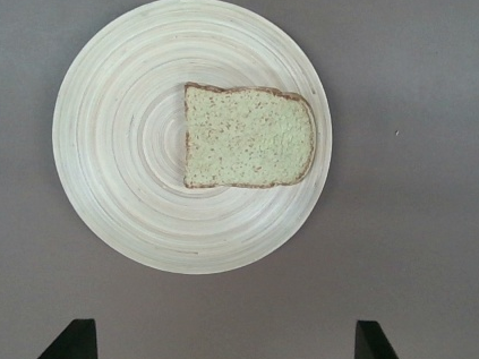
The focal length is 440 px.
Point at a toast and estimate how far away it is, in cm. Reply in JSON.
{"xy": [250, 136], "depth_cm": 48.4}
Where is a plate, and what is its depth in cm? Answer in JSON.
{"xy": [113, 129], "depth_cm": 48.6}
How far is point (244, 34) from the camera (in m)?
0.463
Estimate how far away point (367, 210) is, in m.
0.554
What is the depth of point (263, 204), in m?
0.513
